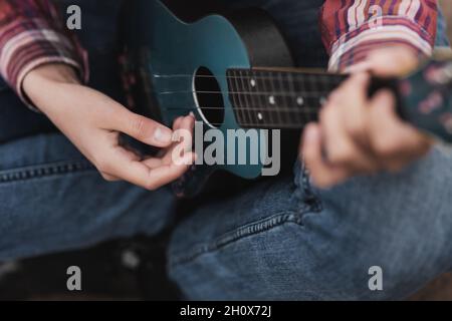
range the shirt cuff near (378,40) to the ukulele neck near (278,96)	124 mm.
